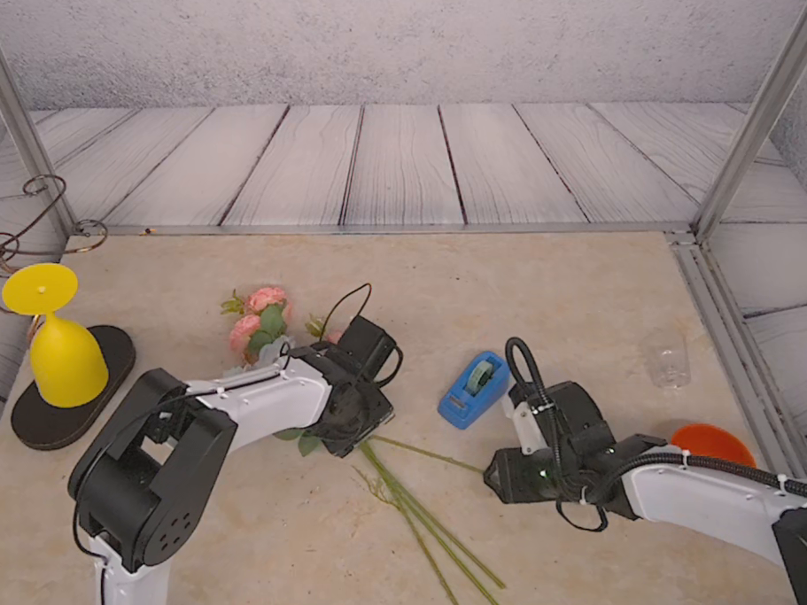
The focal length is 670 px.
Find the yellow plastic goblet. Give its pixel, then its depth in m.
(65, 363), 0.770 m
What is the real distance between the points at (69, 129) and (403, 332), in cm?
65.0
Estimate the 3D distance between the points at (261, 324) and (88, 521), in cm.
52.2
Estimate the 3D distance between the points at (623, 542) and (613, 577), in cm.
4.9
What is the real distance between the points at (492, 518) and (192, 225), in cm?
75.1
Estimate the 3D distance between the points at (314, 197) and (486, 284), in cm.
34.8
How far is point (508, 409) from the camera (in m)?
0.875
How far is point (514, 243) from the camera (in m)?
1.231
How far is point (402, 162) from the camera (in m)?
1.173
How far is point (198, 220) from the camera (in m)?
1.270
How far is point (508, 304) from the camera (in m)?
1.139
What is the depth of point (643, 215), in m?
1.272
